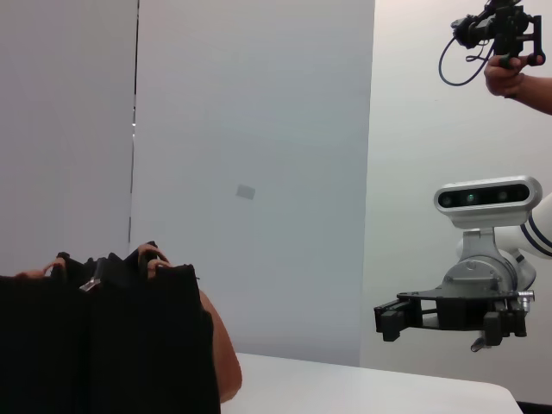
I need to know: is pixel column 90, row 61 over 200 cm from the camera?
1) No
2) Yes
1) No
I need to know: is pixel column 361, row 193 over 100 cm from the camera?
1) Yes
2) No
2) No
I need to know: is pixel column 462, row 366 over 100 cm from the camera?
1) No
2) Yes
2) Yes
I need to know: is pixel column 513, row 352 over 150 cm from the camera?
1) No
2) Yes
2) Yes
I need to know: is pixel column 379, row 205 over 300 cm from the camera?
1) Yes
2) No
2) No
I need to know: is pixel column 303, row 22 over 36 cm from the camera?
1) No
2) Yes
2) Yes
